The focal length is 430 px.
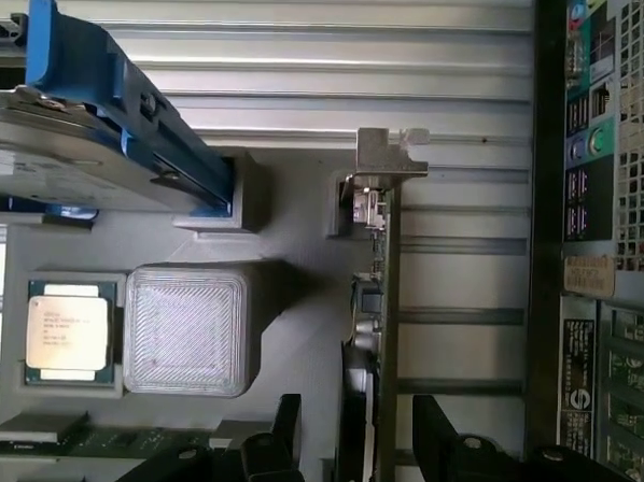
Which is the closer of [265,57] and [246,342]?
[246,342]

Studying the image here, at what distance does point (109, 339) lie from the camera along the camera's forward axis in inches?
8.61

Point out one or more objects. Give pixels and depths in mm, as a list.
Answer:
- gpu (376, 287): 165 mm
- square silver chip (70, 329): 217 mm
- memory stick (79, 438): 216 mm

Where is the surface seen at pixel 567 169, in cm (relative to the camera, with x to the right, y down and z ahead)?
(12.4, -3.6, 21.3)

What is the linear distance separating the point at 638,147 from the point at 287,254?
16.5cm

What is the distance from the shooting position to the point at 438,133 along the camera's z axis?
239 millimetres

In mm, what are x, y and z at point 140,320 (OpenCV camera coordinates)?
(-39, 17, 91)

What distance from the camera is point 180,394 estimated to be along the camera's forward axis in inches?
3.62

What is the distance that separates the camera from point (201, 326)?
0.091m

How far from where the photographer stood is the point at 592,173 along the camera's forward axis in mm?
193

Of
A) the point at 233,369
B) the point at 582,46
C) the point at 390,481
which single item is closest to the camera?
the point at 233,369

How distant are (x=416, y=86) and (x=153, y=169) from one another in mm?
165

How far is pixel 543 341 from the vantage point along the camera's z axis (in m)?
0.215

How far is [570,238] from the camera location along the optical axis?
0.209 metres

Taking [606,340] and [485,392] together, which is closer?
[606,340]

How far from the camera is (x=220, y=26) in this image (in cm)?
24.4

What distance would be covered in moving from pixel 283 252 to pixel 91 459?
137 mm

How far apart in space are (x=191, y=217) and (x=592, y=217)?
18.6 centimetres
